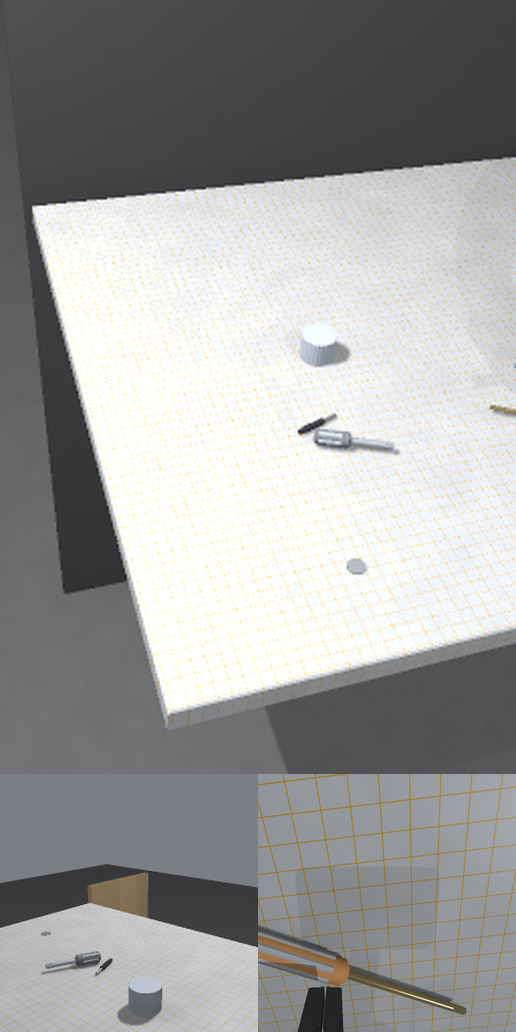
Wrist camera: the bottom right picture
What's the camera depth reading for the surface at x=464, y=914? Report lengths in inches.
=> The surface at x=464, y=914 sits about 6 in away.
For the surface at x=464, y=807 and the surface at x=351, y=934, which is farther from the camera?
=> That's the surface at x=351, y=934.
Distance of the screwdriver @ x=297, y=958 from the lens? Report lengths in inches.
=> I'd say 5 in.
What is the depth value of the surface at x=299, y=886? Report lengths in inches.
=> 5 in, roughly.
